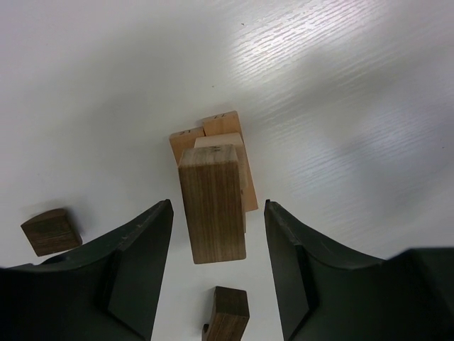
Prompt: I'm curious how long the dark brown rectangular wooden block near (208, 173) is.
A: 95 mm B: 62 mm
Response: B

Prompt: Please work out how wide the dark brown rectangular wooden block near (208, 173) is.
A: 17 mm B: 10 mm C: 47 mm D: 28 mm
Response: D

Prompt: Distance from camera: which is greater, the dark brown wood block near (50, 231) or the dark brown rectangular wooden block near (208, 173)?
A: the dark brown wood block B: the dark brown rectangular wooden block
Response: A

